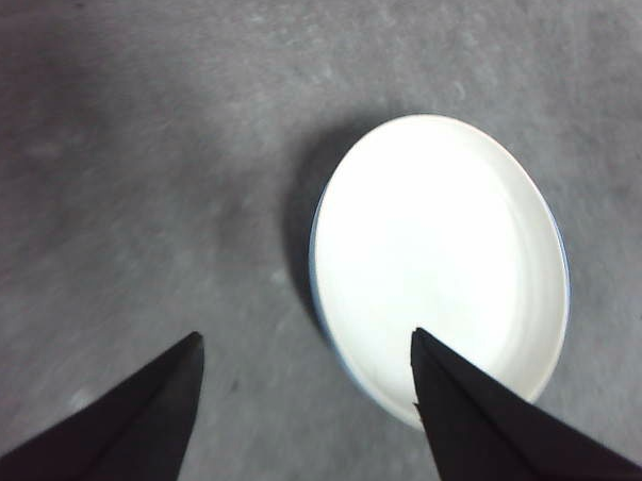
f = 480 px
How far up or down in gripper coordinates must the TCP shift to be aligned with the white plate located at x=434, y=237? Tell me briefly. The gripper should go 5.5 centimeters down.
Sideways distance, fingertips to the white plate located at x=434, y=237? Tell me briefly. 8.8 centimeters right, approximately.
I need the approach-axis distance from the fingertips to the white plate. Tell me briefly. 21.2 centimeters ahead.
